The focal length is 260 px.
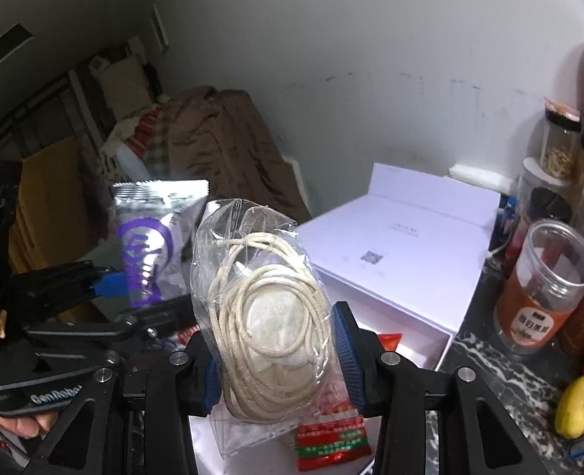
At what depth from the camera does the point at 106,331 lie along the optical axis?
9.2cm

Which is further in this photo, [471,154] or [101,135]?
[101,135]

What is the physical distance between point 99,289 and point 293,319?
0.431ft

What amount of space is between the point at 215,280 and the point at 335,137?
603 mm

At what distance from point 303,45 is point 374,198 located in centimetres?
42.1

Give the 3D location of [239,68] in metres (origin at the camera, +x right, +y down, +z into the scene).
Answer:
(-0.187, -0.617, 0.806)

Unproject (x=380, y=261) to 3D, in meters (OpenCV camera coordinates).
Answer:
(0.091, 0.024, 0.260)

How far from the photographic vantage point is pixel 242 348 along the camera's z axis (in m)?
0.10

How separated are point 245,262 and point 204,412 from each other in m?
0.07

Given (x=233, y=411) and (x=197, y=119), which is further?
(x=197, y=119)

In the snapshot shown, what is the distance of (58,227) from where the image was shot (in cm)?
73.7

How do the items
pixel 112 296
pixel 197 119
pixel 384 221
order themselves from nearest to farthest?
pixel 112 296 → pixel 384 221 → pixel 197 119

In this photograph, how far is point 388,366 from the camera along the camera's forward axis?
72mm

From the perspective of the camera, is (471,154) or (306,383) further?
(471,154)

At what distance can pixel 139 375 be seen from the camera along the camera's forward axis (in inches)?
2.69

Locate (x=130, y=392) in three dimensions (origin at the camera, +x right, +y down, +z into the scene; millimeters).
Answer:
(-50, 48, 60)

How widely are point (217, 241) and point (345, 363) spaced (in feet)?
0.25

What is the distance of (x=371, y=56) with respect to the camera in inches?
15.68

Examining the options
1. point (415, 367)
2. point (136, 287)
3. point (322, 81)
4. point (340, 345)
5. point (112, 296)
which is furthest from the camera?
point (322, 81)

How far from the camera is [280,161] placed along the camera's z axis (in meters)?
0.82

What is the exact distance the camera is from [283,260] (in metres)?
0.12

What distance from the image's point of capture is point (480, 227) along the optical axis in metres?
0.31

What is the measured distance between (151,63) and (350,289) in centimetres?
305.3
